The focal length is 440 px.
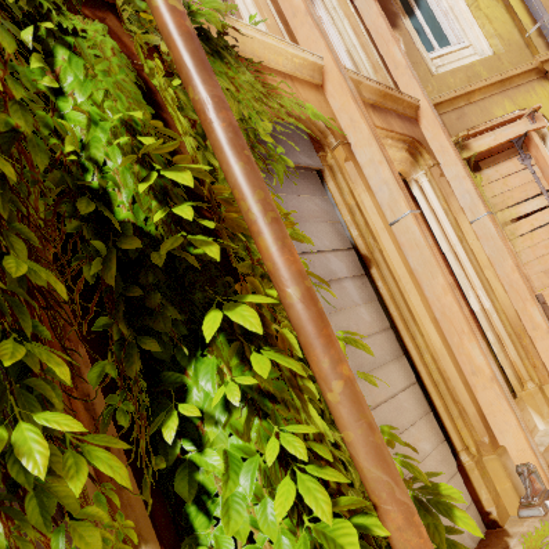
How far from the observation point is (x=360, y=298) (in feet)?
12.8

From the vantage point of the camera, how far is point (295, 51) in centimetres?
443

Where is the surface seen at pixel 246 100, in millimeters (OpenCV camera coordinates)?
(-199, -1314, 3616)

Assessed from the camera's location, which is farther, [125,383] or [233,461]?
[125,383]

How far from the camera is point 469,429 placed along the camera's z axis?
12.3 ft

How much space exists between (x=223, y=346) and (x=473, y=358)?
2835 mm

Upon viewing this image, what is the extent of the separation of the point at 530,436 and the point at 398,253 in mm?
2039

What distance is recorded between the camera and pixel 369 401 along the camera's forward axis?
3.32 m

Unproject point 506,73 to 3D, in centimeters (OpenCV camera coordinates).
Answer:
(337, -285, 660)

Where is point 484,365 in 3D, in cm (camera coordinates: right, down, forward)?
(190, 83, 381)

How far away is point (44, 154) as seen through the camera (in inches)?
80.7

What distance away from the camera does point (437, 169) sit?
20.0 ft

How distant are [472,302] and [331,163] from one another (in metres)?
2.74

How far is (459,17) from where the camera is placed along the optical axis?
7489 mm

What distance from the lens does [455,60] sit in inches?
289

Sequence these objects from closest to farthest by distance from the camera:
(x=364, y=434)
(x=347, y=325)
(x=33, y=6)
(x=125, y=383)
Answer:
1. (x=364, y=434)
2. (x=125, y=383)
3. (x=33, y=6)
4. (x=347, y=325)

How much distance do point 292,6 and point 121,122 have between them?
3.50m

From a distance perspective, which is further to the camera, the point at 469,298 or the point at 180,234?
the point at 469,298

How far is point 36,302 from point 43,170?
0.63m

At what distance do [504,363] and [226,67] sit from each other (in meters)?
4.62

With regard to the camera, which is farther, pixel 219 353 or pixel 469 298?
pixel 469 298

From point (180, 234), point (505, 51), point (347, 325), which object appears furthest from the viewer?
point (505, 51)

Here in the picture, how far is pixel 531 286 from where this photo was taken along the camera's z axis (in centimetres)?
579
